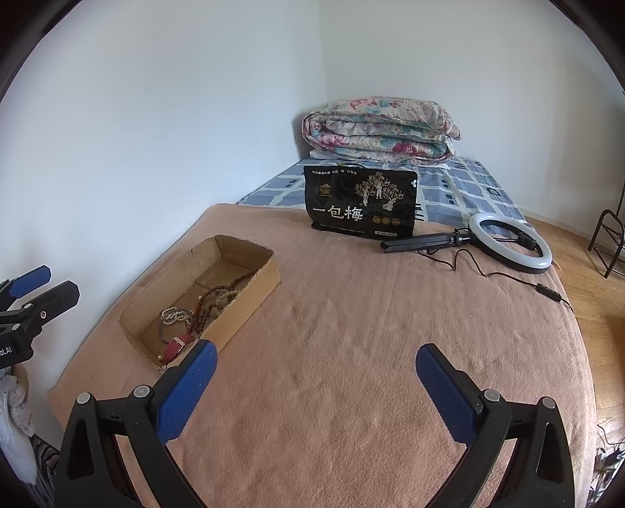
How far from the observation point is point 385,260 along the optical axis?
1.465 ft

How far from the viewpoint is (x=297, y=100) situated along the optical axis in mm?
990

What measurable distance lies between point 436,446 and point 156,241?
699mm

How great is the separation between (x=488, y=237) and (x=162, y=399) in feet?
1.903

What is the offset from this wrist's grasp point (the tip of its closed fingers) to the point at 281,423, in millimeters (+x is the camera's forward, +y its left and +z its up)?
(106, 40, -138)

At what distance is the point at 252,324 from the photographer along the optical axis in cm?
35.6

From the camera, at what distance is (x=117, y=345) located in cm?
32.3

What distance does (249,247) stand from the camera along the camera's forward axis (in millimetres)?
421

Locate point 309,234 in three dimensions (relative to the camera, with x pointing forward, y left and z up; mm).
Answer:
(540, 12, 85)

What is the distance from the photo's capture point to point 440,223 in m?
0.554

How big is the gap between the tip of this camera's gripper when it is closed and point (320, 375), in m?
0.179

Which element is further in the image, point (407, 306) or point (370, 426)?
point (407, 306)

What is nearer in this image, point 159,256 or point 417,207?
point 159,256

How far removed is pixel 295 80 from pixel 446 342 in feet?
4.175

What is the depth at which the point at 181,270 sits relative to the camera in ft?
1.336

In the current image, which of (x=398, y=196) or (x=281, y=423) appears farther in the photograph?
(x=398, y=196)

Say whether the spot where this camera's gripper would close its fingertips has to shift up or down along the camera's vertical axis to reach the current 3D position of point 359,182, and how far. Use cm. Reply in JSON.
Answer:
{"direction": "up", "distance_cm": 21.3}

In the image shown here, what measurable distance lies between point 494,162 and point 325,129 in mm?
1115

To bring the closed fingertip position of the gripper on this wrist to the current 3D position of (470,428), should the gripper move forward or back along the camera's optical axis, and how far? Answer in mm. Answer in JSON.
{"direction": "back", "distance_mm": 75}

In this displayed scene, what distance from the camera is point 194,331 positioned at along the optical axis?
0.342 metres

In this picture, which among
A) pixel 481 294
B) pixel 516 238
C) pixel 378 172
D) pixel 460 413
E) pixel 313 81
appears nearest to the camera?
pixel 460 413

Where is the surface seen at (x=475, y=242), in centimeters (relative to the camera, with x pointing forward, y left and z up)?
(45.4, -36.3, 6.6)

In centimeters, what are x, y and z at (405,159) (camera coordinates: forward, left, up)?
(98.9, -42.9, 53.0)

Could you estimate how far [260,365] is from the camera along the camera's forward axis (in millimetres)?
299

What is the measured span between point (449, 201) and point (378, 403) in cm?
68.5

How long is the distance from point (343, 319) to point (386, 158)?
0.947 m

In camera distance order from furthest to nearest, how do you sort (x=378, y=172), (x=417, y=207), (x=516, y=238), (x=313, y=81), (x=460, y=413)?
(x=313, y=81) > (x=417, y=207) > (x=516, y=238) > (x=378, y=172) > (x=460, y=413)
